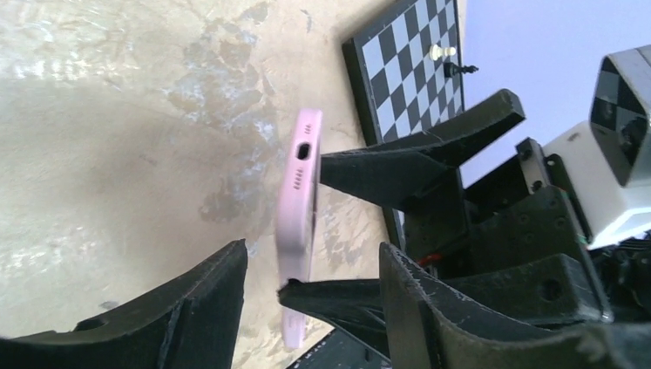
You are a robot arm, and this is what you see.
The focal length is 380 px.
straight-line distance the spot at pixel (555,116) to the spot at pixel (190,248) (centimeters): 66
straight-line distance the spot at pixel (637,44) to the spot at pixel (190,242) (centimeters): 72
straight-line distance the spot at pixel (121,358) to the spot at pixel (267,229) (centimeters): 27
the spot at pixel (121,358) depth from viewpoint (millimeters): 59
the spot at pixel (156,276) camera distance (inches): 10
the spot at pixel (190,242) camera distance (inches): 10
